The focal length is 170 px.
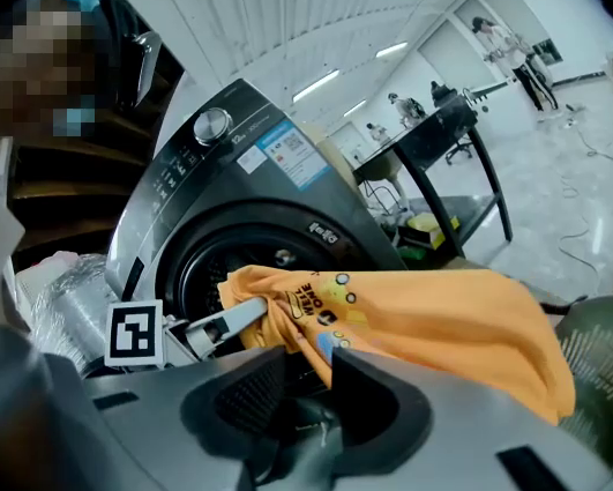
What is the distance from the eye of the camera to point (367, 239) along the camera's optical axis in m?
0.297

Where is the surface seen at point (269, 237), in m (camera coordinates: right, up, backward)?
(-0.064, 0.014, -0.297)

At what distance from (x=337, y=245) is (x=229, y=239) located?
192mm

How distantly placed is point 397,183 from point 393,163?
0.866 feet

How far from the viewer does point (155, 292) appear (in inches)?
11.47

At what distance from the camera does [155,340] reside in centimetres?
11.4

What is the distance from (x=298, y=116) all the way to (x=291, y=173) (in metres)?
4.578

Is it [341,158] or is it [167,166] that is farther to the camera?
[341,158]

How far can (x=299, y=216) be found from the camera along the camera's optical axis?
0.935 ft

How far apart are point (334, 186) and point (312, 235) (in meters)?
0.088

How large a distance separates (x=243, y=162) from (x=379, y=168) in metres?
0.803

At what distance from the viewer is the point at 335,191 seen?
276 millimetres

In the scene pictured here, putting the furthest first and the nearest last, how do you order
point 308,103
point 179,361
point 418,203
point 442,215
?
point 308,103
point 418,203
point 442,215
point 179,361

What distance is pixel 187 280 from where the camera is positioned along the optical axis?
304mm

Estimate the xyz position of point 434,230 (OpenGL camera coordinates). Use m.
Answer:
(0.570, 0.077, -0.672)

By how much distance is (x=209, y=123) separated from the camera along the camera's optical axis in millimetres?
234

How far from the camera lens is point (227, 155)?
0.838 ft

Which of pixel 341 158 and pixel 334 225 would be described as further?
pixel 341 158

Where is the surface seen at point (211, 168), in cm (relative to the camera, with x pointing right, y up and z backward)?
(-15.4, 12.9, -25.7)

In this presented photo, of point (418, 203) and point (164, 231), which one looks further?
point (418, 203)

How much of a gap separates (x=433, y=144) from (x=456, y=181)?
5.808 feet

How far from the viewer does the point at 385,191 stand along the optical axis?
1059 millimetres

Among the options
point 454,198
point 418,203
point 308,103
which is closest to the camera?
point 454,198
